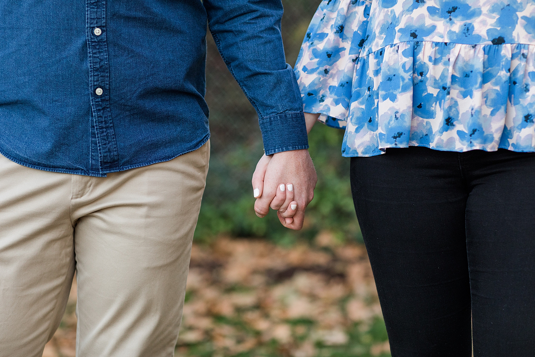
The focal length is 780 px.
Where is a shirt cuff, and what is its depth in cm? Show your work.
Location: (284, 133)
Endpoints: (262, 136), (306, 129)
Span in the image = sqrt((306 - 262)**2 + (136 - 129)**2) = 45 px
Physical span ~ 9.5 cm
Distance from the camera = focal length * physical span / span in the image = 780 * 9.5 / 45 = 164.7 cm
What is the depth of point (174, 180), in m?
1.60
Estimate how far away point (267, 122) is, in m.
1.68
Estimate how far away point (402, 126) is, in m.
1.50
